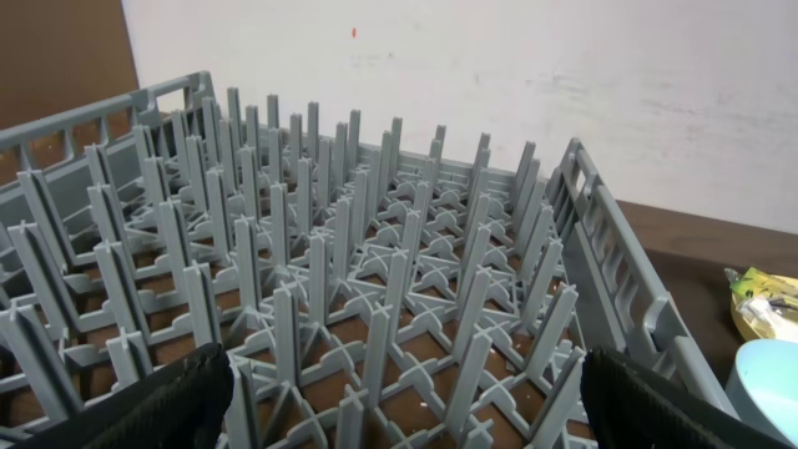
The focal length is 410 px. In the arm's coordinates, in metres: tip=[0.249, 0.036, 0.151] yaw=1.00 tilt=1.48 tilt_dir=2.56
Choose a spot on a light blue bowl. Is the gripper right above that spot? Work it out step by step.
Light blue bowl: at (763, 379)
Going straight down, the gripper lands: below the picture
Offset right in the picture ≈ 0.292 m
Offset up in the picture ≈ 0.133 m
Picture right, in the arm's axes = (cos(yaw), sin(yaw)) = (cos(1.00), sin(1.00)) = (0.540, 0.841)
Picture up, in the arm's axes = (-sin(yaw), cos(yaw)) = (-0.841, 0.540)
Move = offset right × picture right + offset up × picture up = 0.292 × (0.540, 0.841) + 0.133 × (-0.841, 0.540) = (0.046, 0.317) m
New position = tip + move = (0.249, 0.036) + (0.046, 0.317) = (0.295, 0.353) m
Length of the move = √(0.046² + 0.317²) = 0.320 m
Lined up (within 0.02 m)? 0.320 ≥ 0.02, so no
